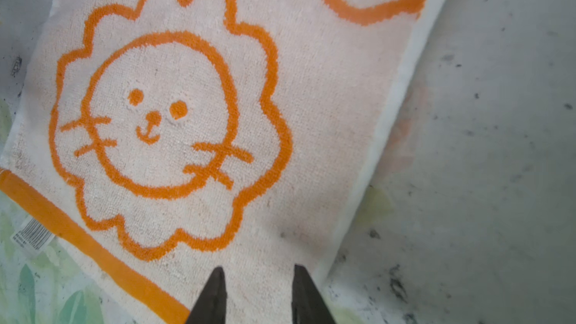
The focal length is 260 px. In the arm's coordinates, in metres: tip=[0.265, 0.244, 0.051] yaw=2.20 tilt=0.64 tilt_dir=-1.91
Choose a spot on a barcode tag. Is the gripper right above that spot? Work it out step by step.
Barcode tag: at (31, 237)
Where the gripper would land: (282, 248)
Offset right in the picture ≈ -0.212 m
Offset up in the picture ≈ -0.020 m (measured in the arm's xy plane; from this camera angle, the point appears above the landing spot)
Picture right, in the arm's axes = (cos(yaw), sin(yaw)) = (cos(2.20), sin(2.20)) = (-0.589, 0.808)
Picture up, in the arm's axes = (-sin(yaw), cos(yaw)) = (-0.808, -0.589)
Move = offset right × picture right + offset up × picture up = -0.212 × (-0.589, 0.808) + (-0.020) × (-0.808, -0.589) = (0.141, -0.160) m
Target = tip + move = (0.265, 0.244) + (0.141, -0.160) = (0.406, 0.084) m
Distance to move = √(0.141² + (-0.160)²) = 0.213 m
Lined up (within 0.02 m)? 0.213 ≥ 0.02, so no
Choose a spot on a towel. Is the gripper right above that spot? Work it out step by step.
Towel: at (244, 11)
Where the gripper would land: (282, 248)
Offset right in the picture ≈ -0.018 m
Offset up in the picture ≈ 0.111 m
Picture right, in the arm's axes = (cos(yaw), sin(yaw)) = (cos(2.20), sin(2.20)) = (-0.589, 0.808)
Picture up, in the arm's axes = (-sin(yaw), cos(yaw)) = (-0.808, -0.589)
Move = offset right × picture right + offset up × picture up = -0.018 × (-0.589, 0.808) + 0.111 × (-0.808, -0.589) = (-0.079, -0.080) m
Target = tip + move = (0.265, 0.244) + (-0.079, -0.080) = (0.186, 0.164) m
Distance to move = √((-0.079)² + (-0.080)²) = 0.112 m
Lined up (within 0.02 m)? 0.112 ≥ 0.02, so no
